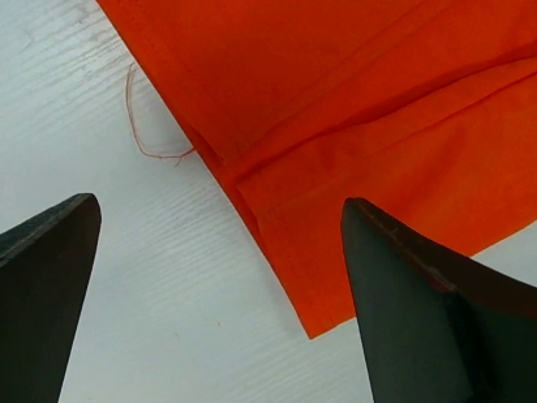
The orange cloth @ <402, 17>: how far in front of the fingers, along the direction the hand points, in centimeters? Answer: 12.9 cm
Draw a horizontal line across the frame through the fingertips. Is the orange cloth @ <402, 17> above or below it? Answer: above
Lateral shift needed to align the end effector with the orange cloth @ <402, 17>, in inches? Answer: 3.4 in to the right
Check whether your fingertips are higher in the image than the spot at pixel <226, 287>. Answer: yes
